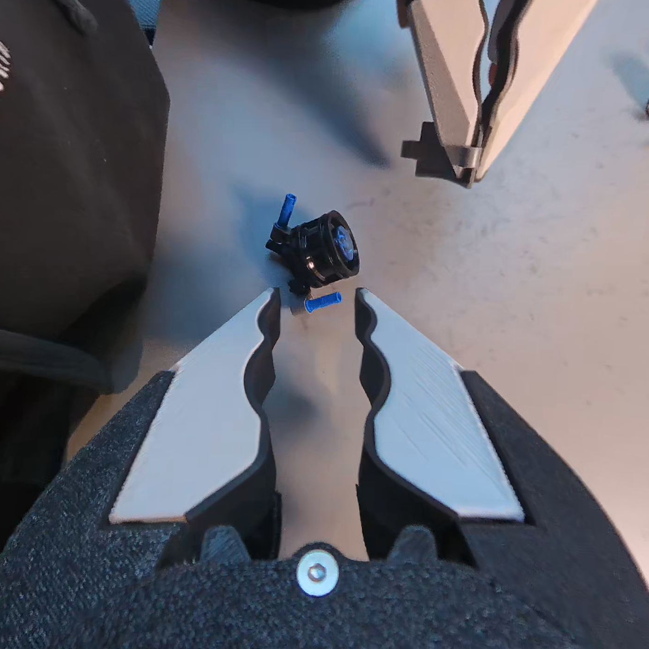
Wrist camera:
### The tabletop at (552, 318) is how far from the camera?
The range from the camera to the tabletop at (552, 318) is 18.3 centimeters.

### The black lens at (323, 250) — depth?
Looking through the camera, the black lens at (323, 250) is about 16.4 centimeters away.

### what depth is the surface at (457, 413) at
The surface at (457, 413) is at a depth of 8.2 centimeters.

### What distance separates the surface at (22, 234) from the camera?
In camera coordinates, the surface at (22, 234) has a depth of 11.4 centimeters.

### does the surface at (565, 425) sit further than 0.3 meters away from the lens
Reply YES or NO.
NO

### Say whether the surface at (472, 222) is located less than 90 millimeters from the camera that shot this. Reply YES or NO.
NO

